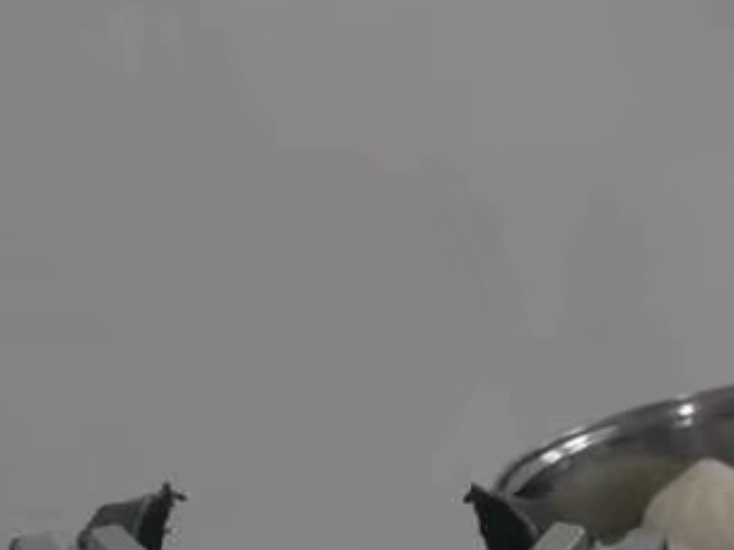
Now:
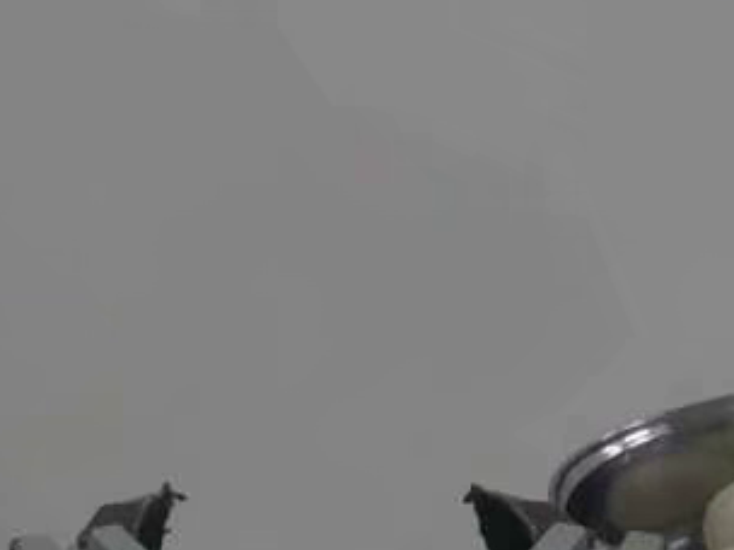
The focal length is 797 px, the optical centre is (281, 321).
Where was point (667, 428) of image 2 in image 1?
[604, 434]
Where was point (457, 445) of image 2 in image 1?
[411, 454]
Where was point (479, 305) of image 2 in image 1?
[430, 317]
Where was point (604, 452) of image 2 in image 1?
[544, 458]
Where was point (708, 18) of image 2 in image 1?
[644, 41]
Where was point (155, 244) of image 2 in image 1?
[113, 260]
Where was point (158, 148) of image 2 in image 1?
[115, 166]
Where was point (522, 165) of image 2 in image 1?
[470, 182]
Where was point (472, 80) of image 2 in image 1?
[420, 100]
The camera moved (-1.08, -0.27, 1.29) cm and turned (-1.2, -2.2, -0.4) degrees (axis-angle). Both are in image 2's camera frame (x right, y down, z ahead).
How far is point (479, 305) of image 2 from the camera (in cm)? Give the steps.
Same point in image 1: (430, 317)
Lens distortion: small
Without the rotation = (430, 317) rotated by (1.2, 2.2, 0.4) degrees = (462, 301)
Disparity in x = 462 - 479 = -17 px
Pixels from centre = 462 - 281 = 181 px
Depth = (focal length * move right - pixels from centre * move ahead) / disparity = (797 * (-1.08) - 181 * 1.29) / (-17) = (-860.76 - 233.49) / (-17) = -1094.25 / (-17) = 64.4 cm
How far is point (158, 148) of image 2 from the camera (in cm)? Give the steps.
Same point in image 1: (115, 166)
Lens distortion: small
Without the rotation = (115, 166) rotated by (1.2, 2.2, 0.4) degrees = (147, 149)
Disparity in x = 147 - 158 = -11 px
Pixels from centre = 147 - 281 = -134 px
Depth = (focal length * move right - pixels from centre * move ahead) / disparity = (797 * (-1.08) - (-134) * 1.29) / (-11) = (-860.76 - (-172.86)) / (-11) = -687.9 / (-11) = 62.5 cm
